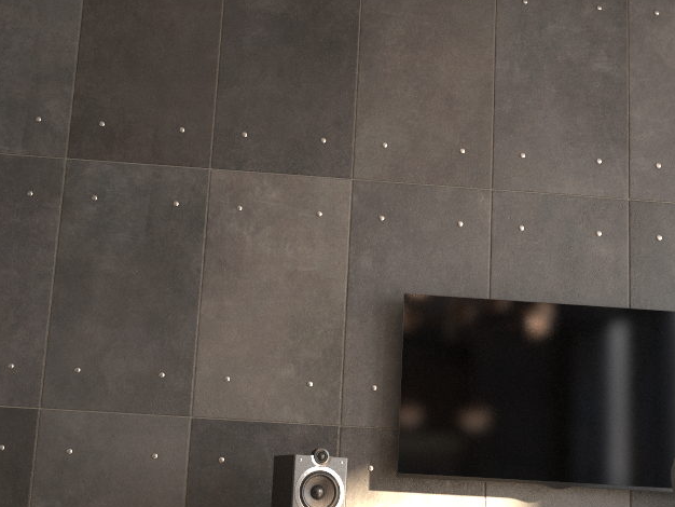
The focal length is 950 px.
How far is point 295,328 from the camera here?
3.80 meters

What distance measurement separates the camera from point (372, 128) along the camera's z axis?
4030 millimetres

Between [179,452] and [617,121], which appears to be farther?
[617,121]

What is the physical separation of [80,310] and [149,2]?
134 centimetres

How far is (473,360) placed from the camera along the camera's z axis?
3741 millimetres

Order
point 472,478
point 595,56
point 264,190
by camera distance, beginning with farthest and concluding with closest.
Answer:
point 595,56 → point 264,190 → point 472,478

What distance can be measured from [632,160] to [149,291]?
2096mm

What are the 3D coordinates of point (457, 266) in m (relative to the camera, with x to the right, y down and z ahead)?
(0.49, 0.06, 3.92)

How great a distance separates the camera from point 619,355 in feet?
12.5

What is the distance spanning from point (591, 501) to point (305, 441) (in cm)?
116

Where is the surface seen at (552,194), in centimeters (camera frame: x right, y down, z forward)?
(90, -24, 403)

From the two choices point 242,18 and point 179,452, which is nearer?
point 179,452

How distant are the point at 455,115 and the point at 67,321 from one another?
181 cm

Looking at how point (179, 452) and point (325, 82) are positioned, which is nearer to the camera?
point (179, 452)

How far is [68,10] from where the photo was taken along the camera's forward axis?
4050 millimetres

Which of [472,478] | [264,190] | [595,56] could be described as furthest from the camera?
[595,56]

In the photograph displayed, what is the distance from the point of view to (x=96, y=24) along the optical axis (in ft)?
13.3

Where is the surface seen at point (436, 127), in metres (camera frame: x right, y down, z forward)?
(0.41, -0.52, 4.06)

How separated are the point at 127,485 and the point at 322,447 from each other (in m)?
0.77

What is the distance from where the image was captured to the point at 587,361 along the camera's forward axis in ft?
12.4

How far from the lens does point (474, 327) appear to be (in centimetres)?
377

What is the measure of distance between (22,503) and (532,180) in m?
2.42

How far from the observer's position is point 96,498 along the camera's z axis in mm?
3571
